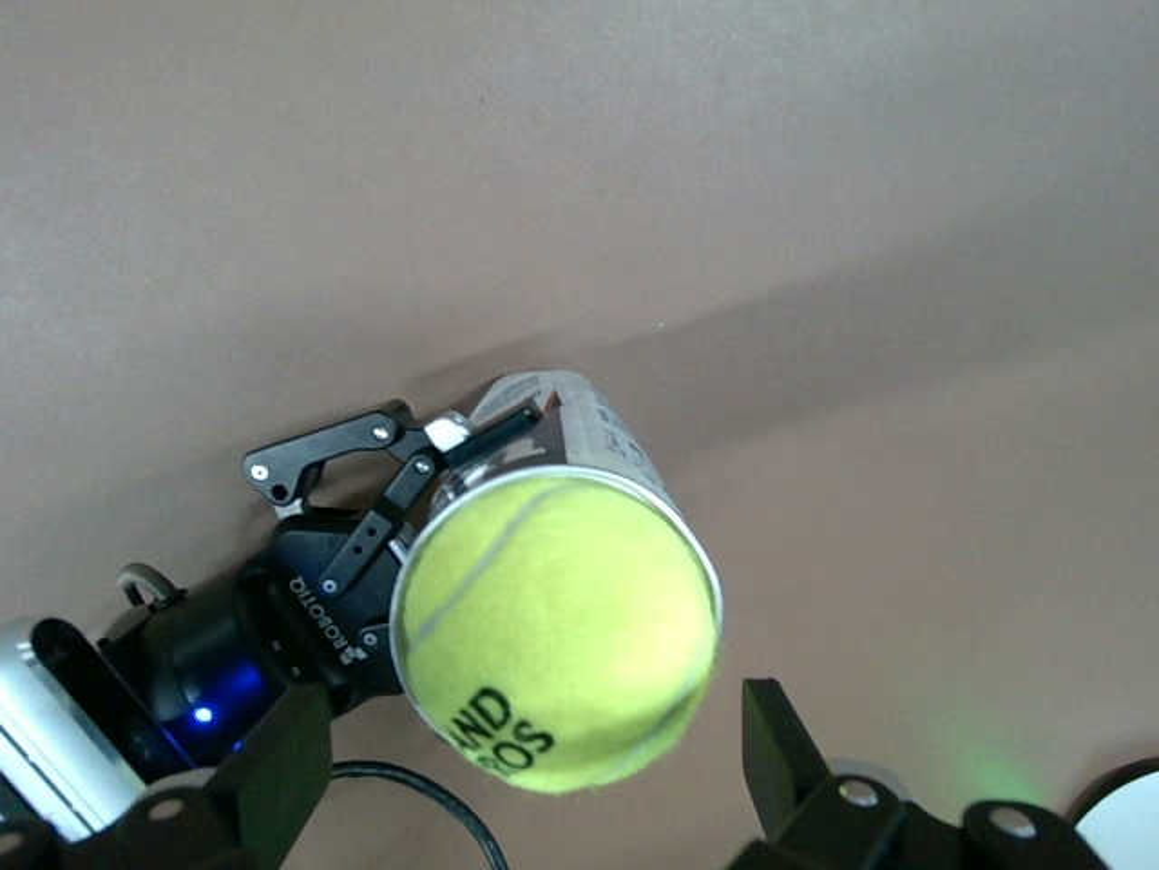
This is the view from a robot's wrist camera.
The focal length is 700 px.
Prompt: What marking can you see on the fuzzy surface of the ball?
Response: Black printed capital letters and pale curved seams.

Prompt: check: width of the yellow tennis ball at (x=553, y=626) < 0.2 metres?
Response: yes

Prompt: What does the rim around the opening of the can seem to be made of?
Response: The rim seems to be made of shiny, silver-coloured metal.

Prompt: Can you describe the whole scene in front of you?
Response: Another robot arm with a black gripper is holding a can with a yellow-green tennis ball at its open end, above a plain brownish surface. My own dark gripper fingers show at the bottom of the view, with a black cable between them. A blue light glows on the other arm, and part of a white rounded object is visible in the bottom right corner.

